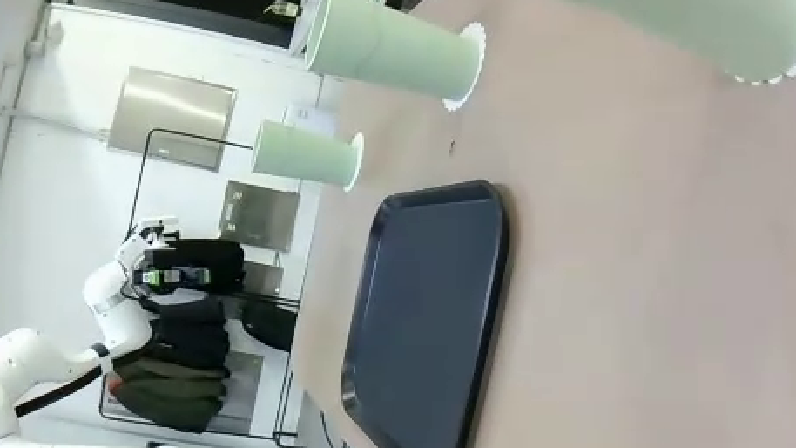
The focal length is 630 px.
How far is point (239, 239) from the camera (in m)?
4.358
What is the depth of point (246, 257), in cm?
439.2
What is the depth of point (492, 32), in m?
0.559
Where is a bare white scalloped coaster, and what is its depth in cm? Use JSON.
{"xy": [472, 32], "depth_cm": 60.1}
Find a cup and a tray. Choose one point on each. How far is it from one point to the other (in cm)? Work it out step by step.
Cup: at (288, 150), depth: about 92.3 cm
Tray: at (438, 244), depth: about 60.0 cm
Offset in the image plane: about 24.6 cm
Depth offset = 92.3 - 60.0 = 32.3 cm
Straight-line distance = sqrt(offset in the image plane^2 + depth offset^2) = sqrt(24.6^2 + 32.3^2) = 40.6 cm
